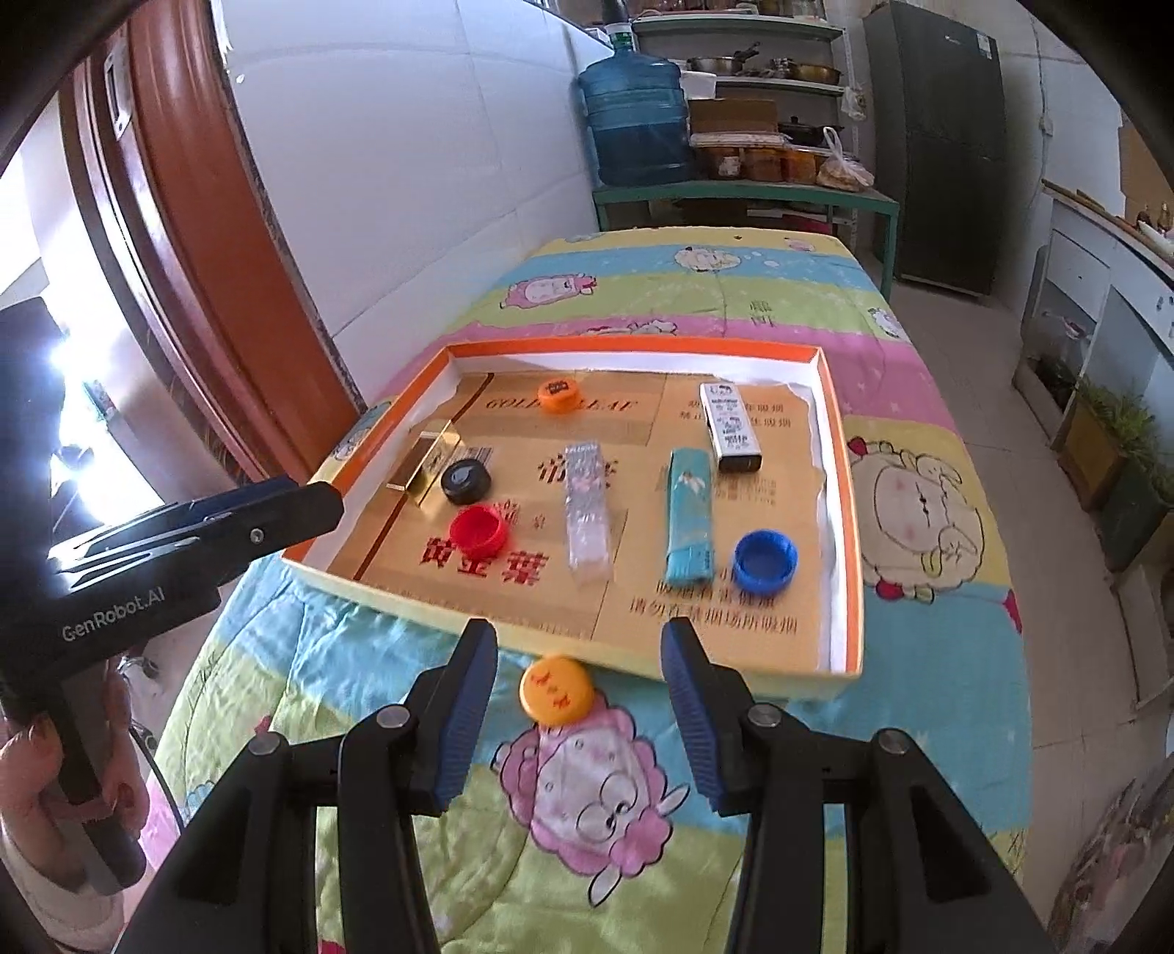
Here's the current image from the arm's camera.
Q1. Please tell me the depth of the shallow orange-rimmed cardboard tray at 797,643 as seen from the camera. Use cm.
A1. 17.8 centimetres.

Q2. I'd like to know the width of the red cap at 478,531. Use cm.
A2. 3.0 centimetres.

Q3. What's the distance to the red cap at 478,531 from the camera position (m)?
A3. 0.249 metres.

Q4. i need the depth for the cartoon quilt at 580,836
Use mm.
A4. 143 millimetres.

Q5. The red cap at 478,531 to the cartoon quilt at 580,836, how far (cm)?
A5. 16.7 centimetres.

